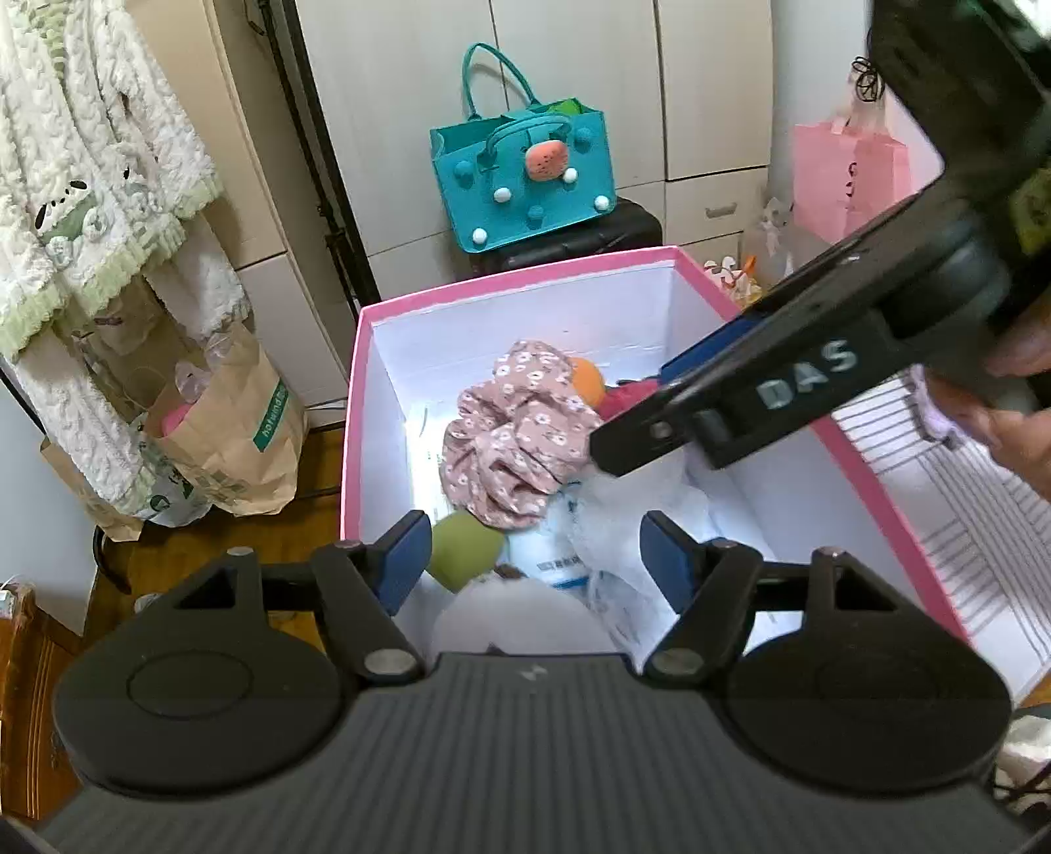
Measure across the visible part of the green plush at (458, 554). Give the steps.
Real size ≈ 3.9 cm
Edge pixels: (441, 585), (478, 520)
Size in the image = √((478 − 441)² + (585 − 520)²) = 75 px
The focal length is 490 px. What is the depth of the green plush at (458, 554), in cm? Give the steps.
Depth = focal length × real size ÷ size in the image = 490 × 3.9 ÷ 75 = 25.5 cm
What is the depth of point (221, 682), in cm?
4.6
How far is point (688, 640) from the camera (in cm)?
6.4
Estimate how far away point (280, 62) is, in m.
0.768
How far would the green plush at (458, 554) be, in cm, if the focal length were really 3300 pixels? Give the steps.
Depth = focal length × real size ÷ size in the image = 3300 × 3.9 ÷ 75 = 171.6 cm
